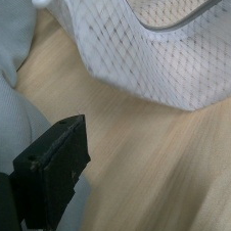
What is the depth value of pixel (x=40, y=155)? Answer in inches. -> About 2.6 inches
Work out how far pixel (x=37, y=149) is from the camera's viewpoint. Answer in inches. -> About 2.8 inches
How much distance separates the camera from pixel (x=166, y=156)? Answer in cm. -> About 12.9 centimeters
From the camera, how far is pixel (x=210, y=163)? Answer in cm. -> About 12.7 centimeters
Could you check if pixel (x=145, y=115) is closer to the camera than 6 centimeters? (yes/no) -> No
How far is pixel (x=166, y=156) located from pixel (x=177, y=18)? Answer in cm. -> About 11.2 centimeters
